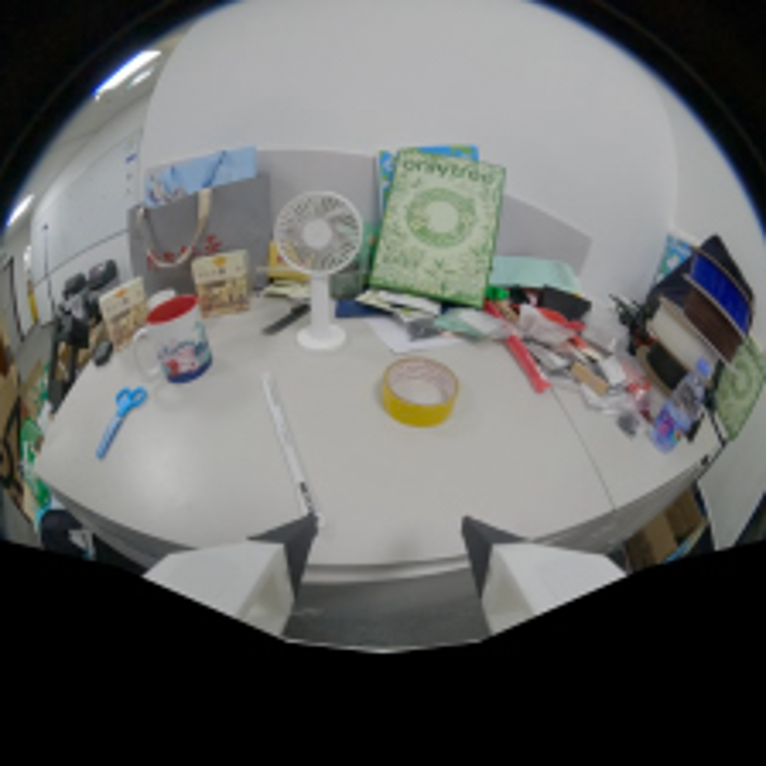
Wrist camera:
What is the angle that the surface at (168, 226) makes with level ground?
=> 85 degrees
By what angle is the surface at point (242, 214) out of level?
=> 90 degrees
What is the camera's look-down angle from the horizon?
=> 40 degrees
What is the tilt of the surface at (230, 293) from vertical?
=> 2 degrees
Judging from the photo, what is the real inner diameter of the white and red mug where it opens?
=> 3 in
